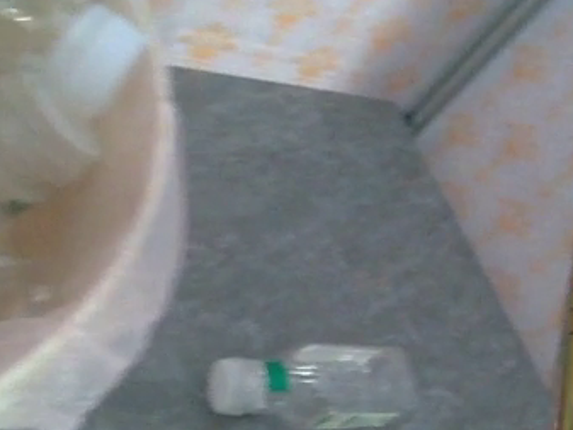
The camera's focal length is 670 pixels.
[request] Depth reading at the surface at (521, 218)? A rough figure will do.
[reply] I'd say 0.82 metres.
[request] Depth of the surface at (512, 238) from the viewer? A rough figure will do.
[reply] About 0.82 metres from the camera.
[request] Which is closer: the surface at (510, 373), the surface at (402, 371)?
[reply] That would be the surface at (402, 371).
